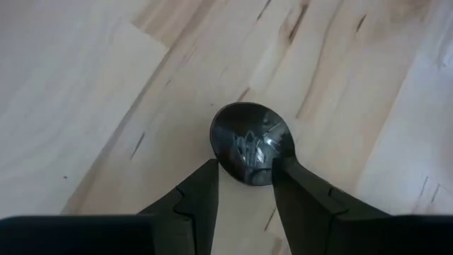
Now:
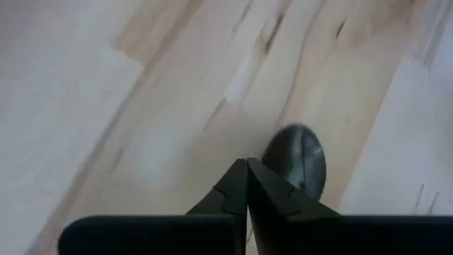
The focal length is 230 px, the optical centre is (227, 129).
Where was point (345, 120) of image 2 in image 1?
[361, 114]
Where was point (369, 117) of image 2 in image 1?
[382, 112]
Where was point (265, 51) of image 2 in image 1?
[289, 40]
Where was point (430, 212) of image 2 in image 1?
[432, 203]
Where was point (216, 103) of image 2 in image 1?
[239, 91]
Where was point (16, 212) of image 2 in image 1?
[32, 196]
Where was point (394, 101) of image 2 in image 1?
[406, 97]
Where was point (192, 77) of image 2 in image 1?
[217, 62]
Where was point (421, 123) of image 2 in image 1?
[429, 120]
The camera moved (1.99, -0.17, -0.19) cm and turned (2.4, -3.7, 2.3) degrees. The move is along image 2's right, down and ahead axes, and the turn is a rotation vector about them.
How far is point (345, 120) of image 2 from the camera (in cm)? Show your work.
In image 1: (361, 114)
Lens distortion: small
With the camera's turn undone = (361, 114) rotated by (-2.4, 3.7, -2.3) degrees = (381, 117)
Disparity in x = 381 - 345 = 36 px
Pixels from centre = 381 - 227 = 154 px
Depth = (focal length × move right - pixels from centre × move ahead) / disparity = (230 × 1.99 - 154 × (-0.19)) / 36 = (457.7 - (-29.26)) / 36 = 486.96 / 36 = 13.5 cm
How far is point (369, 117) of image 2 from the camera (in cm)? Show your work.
In image 1: (382, 112)
Lens distortion: small
With the camera's turn undone = (382, 112) rotated by (-2.4, 3.7, -2.3) degrees = (403, 114)
Disparity in x = 403 - 369 = 34 px
Pixels from centre = 403 - 227 = 176 px
Depth = (focal length × move right - pixels from centre × move ahead) / disparity = (230 × 1.99 - 176 × (-0.19)) / 34 = (457.7 - (-33.44)) / 34 = 491.14 / 34 = 14.4 cm
